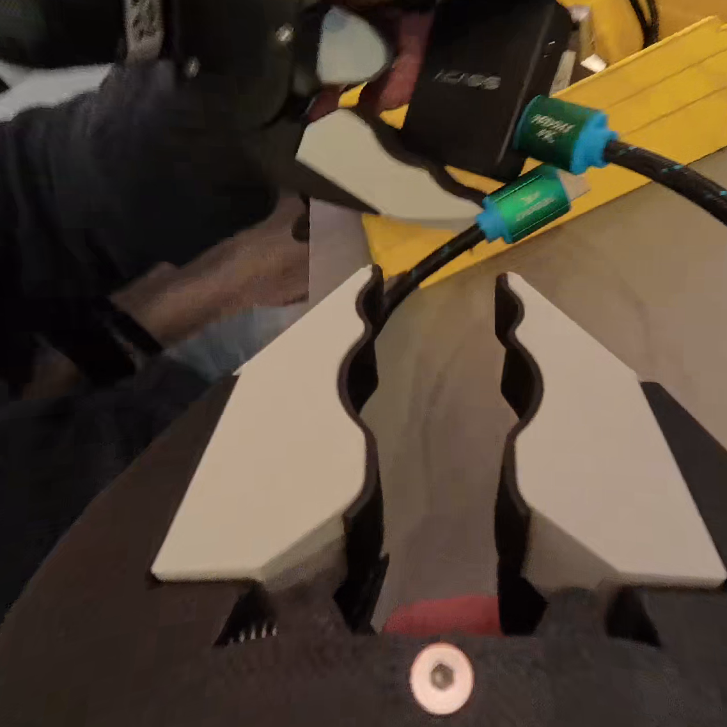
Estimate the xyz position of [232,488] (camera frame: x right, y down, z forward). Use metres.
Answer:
(-0.017, 0.017, 0.078)

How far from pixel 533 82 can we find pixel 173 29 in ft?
0.45

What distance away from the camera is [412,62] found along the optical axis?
0.21 m

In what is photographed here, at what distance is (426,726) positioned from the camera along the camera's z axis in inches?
1.92

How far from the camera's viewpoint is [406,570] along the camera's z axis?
0.26 meters

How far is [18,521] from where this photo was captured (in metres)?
0.29

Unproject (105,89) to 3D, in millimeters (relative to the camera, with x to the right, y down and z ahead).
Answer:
(-153, -169, 331)

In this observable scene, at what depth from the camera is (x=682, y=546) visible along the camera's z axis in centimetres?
6.2

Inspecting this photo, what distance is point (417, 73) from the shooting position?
20.9 centimetres

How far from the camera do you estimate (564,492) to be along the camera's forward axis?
71 mm

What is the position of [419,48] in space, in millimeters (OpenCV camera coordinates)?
(24, -132, 205)

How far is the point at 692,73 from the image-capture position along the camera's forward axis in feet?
0.96

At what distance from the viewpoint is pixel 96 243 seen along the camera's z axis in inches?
14.86

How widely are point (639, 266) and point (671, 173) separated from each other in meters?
0.22
